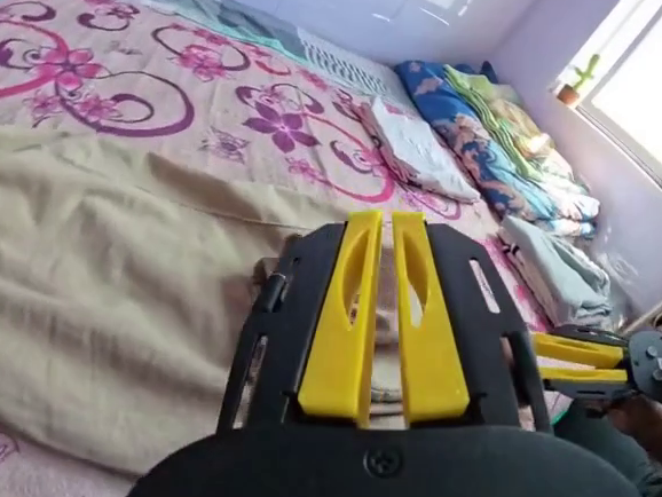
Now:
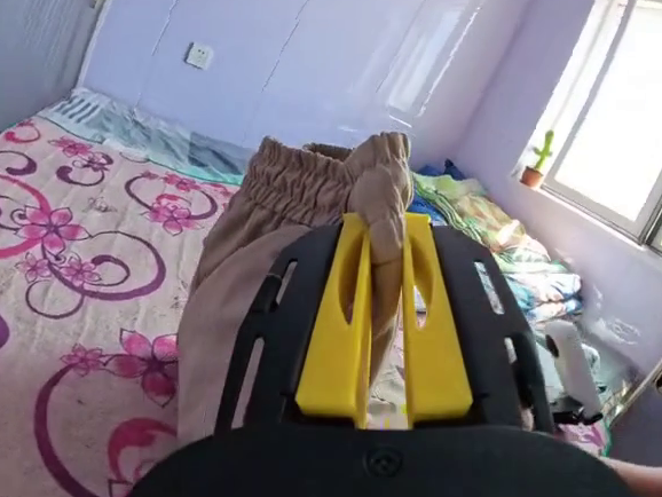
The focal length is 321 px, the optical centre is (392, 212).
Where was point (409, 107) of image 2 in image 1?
[449, 4]
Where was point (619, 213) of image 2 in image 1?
[649, 152]
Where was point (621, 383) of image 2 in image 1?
[619, 314]
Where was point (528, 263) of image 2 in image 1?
[554, 177]
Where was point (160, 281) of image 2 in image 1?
[188, 122]
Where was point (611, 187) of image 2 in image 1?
[645, 126]
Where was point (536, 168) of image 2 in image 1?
[575, 88]
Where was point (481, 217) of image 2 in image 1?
[514, 121]
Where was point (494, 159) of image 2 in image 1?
[532, 71]
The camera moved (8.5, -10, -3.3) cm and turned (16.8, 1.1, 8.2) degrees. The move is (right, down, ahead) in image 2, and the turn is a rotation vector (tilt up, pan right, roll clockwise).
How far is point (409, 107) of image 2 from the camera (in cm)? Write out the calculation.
In image 1: (449, 4)
Lens distortion: too large to triangulate
Depth by eye ≈ 217.0 cm
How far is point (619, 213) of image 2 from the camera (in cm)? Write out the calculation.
In image 1: (649, 152)
Lens distortion: too large to triangulate
Depth by eye ≈ 164.3 cm
